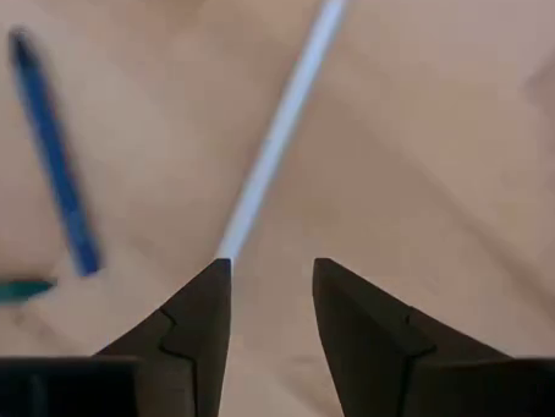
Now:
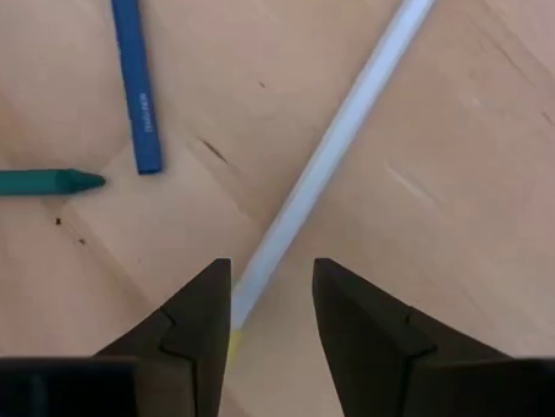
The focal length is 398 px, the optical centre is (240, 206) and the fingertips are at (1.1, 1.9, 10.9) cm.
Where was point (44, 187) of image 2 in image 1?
[2, 298]
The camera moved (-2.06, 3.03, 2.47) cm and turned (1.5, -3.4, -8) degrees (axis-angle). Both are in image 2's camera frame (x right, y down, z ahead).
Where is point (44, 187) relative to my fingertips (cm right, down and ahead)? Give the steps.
Match in image 1: (2, 298)
Lens distortion: small
With the camera's turn undone = (2, 298) rotated by (-1.5, 3.4, 8) degrees = (21, 274)
Shift in y = 274 - 187 = 87 px
Pixels from centre = 274 - 206 = 68 px
Depth = (focal length × move down - pixels from centre × move ahead) / shift = (398 × 3.03 - 68 × 2.47) / 87 = (1205.94 - 167.96) / 87 = 1037.98 / 87 = 11.9 cm
Right of the camera = (x - centre x) × depth / focal length = (44 - 240) × 11.9 / 398 = -5.9 cm
Down from the camera = (y - centre y) × depth / focal length = (187 - 206) × 11.9 / 398 = -0.6 cm
From the fingertips = (right, down, depth) - fingertips = (-5.9, -0.6, 11.9) - (1.1, 1.9, 10.9) = (-7.0, -2.5, 1.0) cm
Would closing now pinch that exact spot? no
